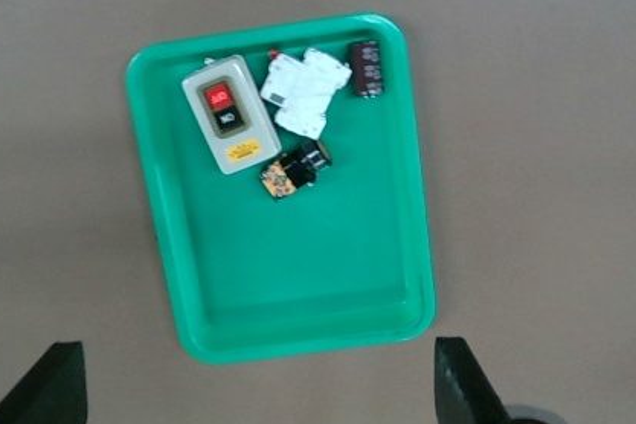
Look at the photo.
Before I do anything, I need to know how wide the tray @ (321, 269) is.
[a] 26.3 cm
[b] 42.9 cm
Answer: [a]
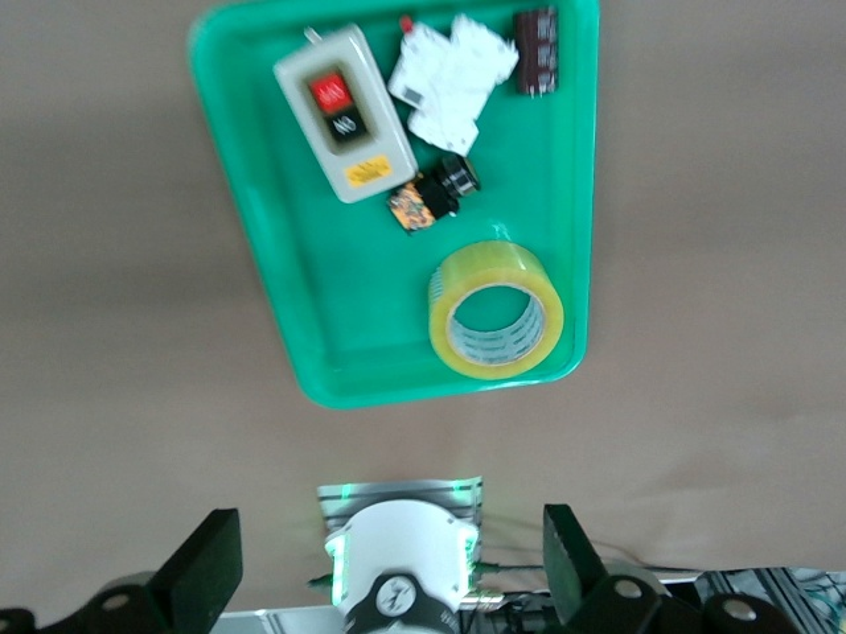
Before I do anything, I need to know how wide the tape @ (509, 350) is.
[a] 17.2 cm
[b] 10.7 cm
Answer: [b]
